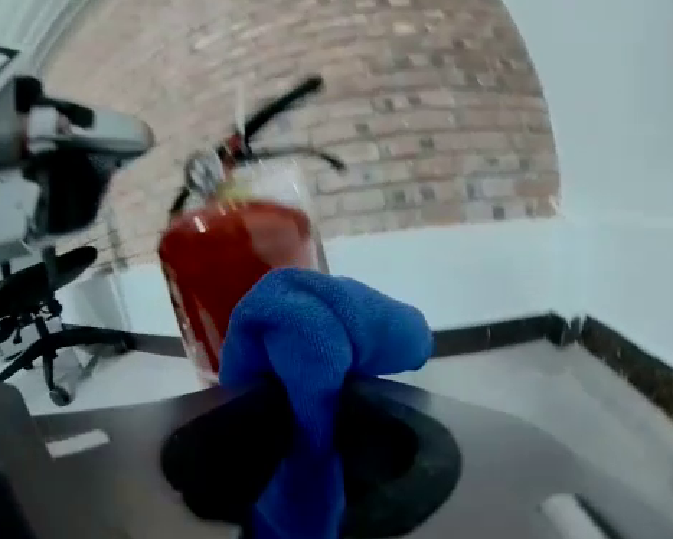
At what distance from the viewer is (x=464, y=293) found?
49.9 cm

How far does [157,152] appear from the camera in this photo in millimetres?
517

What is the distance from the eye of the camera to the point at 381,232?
0.523 meters

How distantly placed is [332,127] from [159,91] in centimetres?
63.0

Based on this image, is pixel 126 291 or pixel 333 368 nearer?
pixel 333 368

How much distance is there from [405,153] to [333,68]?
0.944ft

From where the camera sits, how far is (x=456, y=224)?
0.499m

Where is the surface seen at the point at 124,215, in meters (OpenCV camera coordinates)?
(-0.784, -0.202, 0.584)

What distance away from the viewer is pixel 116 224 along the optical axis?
59.6 cm

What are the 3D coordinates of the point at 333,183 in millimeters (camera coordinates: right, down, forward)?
(-5, -208, 506)

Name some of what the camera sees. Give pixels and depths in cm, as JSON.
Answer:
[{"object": "blue cloth", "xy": [322, 330], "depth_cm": 8.9}]

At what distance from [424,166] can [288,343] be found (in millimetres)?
529

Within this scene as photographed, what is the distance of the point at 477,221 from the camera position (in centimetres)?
49.1

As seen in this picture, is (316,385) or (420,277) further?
(420,277)

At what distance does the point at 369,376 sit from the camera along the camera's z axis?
92 mm

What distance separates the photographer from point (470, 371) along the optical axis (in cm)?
45.0

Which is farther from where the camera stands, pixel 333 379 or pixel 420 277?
pixel 420 277

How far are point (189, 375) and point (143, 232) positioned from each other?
1.687 feet
